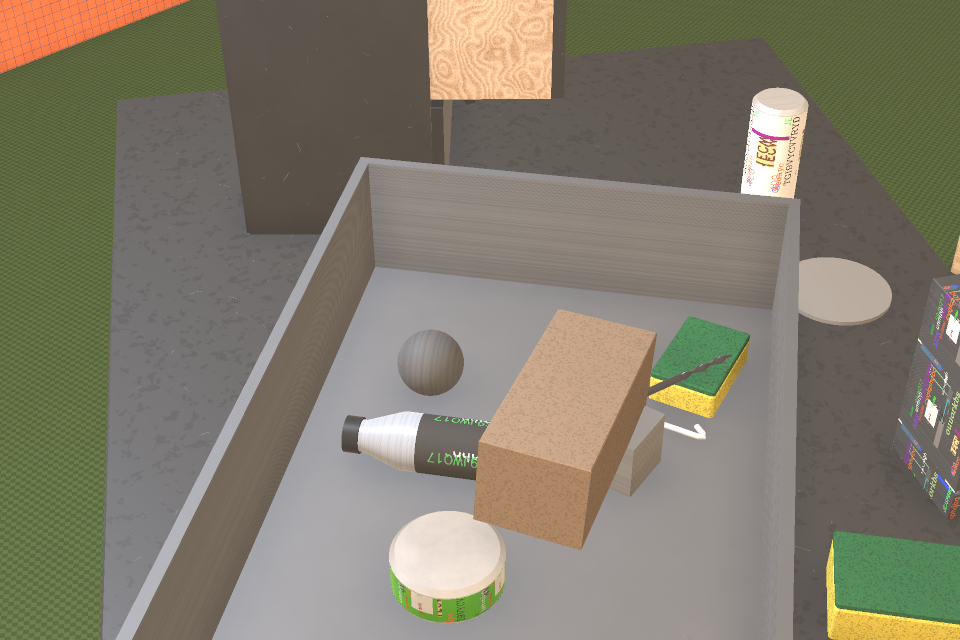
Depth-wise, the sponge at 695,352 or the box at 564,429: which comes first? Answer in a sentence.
Looking at the sponge at 695,352 and the box at 564,429, the camera sits closer to the box.
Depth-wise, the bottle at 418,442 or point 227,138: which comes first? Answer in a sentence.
Looking at the bottle at 418,442 and point 227,138, the camera sits closer to the bottle at 418,442.
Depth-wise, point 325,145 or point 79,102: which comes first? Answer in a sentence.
Looking at point 325,145 and point 79,102, the camera sits closer to point 325,145.
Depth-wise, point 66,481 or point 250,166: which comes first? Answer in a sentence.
Looking at point 66,481 and point 250,166, the camera sits closer to point 250,166.
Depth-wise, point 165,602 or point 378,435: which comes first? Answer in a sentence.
Looking at point 165,602 and point 378,435, the camera sits closer to point 165,602.
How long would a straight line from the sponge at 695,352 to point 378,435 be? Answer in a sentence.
Measured point to point, the sponge at 695,352 and point 378,435 are 0.29 meters apart.
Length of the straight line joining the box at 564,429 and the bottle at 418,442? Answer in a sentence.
The distance of the box at 564,429 from the bottle at 418,442 is about 0.16 meters.
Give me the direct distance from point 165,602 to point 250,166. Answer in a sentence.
Point 250,166 lies at a distance from point 165,602 of about 0.56 meters.
